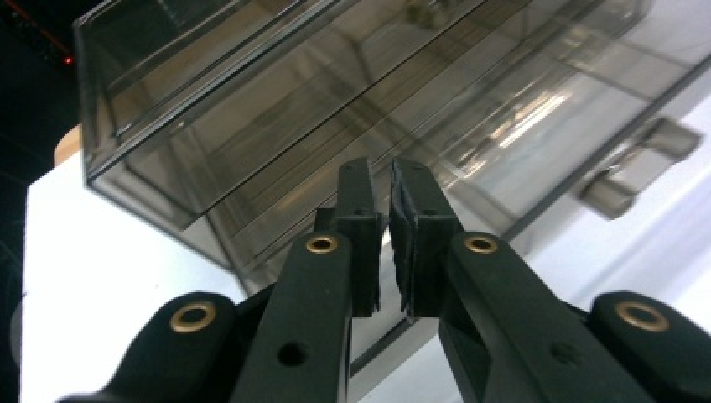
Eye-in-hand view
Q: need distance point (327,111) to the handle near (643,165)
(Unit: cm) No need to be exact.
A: approximately 9 cm
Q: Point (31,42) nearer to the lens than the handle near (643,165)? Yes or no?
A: no
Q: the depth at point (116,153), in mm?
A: approximately 92 mm
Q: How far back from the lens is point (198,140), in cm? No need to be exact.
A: approximately 10 cm
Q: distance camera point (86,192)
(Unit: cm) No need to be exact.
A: approximately 29 cm
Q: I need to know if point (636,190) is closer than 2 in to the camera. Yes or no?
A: no
